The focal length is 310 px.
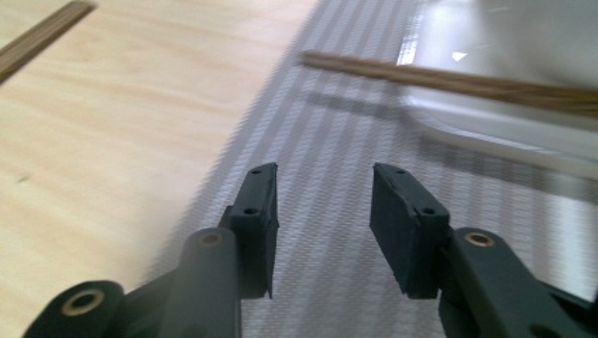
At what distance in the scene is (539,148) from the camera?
0.472 ft

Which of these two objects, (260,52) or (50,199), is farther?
(260,52)

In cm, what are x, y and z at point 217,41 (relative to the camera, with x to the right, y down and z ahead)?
(-5.5, -8.8, 21.1)

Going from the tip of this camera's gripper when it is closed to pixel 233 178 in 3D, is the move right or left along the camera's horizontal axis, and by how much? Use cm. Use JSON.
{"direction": "left", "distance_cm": 4.0}

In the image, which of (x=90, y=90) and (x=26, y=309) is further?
(x=90, y=90)

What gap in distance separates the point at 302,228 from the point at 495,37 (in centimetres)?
12.7

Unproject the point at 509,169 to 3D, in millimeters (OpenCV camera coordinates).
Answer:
(98, 1, 141)

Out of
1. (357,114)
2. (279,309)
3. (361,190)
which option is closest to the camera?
(279,309)

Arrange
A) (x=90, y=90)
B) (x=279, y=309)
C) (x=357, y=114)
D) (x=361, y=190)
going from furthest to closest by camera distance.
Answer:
(x=90, y=90) → (x=357, y=114) → (x=361, y=190) → (x=279, y=309)

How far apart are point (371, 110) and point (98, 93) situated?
167 millimetres

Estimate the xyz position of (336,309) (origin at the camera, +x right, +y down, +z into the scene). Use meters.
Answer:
(0.014, 0.053, 0.114)

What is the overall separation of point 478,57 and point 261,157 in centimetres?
14.2

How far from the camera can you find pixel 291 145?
0.156m

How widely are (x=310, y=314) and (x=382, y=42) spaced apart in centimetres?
16.7

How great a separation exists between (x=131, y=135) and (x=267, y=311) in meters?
0.120

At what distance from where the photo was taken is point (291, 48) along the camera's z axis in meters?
0.200

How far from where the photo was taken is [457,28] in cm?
19.6

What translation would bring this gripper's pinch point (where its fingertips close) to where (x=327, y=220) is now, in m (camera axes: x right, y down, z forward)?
(0.004, 0.016, 0.021)

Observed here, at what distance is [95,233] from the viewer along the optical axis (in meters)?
0.138

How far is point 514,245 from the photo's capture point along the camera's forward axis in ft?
0.404

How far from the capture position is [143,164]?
0.158m

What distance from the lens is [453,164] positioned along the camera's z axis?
145mm

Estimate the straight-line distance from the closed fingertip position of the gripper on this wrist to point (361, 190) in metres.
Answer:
0.034

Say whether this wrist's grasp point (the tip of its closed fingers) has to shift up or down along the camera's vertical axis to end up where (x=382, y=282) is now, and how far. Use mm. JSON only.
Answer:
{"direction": "down", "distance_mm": 37}

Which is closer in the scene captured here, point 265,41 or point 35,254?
point 35,254

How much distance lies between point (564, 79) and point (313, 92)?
0.376 ft

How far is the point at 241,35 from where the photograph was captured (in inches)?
8.35
